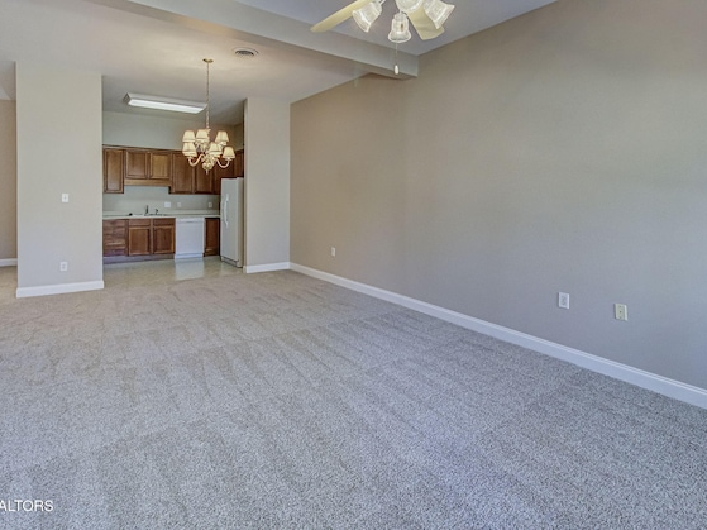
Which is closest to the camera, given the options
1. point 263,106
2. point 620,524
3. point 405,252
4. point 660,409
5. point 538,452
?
point 620,524

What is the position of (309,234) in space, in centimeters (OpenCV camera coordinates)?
(-68, -46, 668)

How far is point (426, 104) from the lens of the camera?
451 centimetres

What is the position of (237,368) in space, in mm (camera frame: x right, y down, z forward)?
(-829, 738, 3112)

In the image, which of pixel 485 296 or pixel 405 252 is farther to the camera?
pixel 405 252

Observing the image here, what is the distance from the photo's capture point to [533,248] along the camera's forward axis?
11.9 ft

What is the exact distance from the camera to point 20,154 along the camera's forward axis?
15.9 ft

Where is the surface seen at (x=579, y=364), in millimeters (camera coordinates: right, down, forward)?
(1703, 752, 3331)

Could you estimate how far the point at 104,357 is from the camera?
327 centimetres

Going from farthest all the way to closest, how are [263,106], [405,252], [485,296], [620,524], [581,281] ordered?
[263,106]
[405,252]
[485,296]
[581,281]
[620,524]

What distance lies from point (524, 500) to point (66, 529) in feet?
5.82

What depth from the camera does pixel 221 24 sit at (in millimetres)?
3314

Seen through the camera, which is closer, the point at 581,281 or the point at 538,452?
the point at 538,452

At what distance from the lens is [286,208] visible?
708 centimetres

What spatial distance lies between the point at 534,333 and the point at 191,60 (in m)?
4.38

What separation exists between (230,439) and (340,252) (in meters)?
3.96

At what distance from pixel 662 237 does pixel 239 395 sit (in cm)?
289

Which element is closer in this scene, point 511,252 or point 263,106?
point 511,252

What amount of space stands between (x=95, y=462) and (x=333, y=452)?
3.59 feet

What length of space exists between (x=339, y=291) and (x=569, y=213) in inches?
119

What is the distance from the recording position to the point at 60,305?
4692 millimetres

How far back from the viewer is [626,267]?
306 cm

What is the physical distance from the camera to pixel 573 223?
11.0ft
